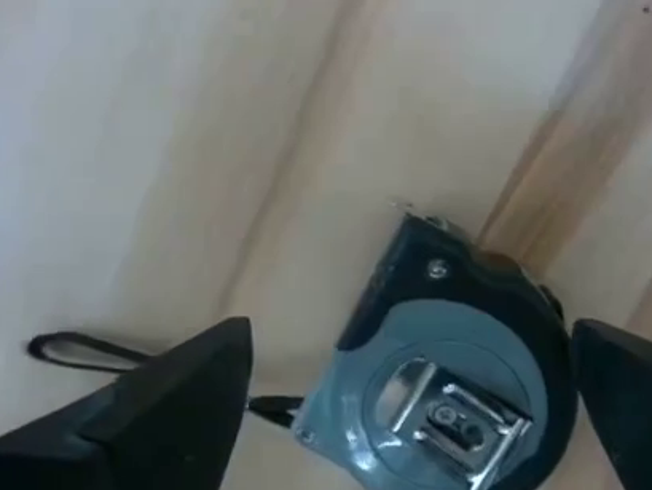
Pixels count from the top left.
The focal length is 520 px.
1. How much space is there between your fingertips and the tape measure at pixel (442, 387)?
approximately 0.6 inches
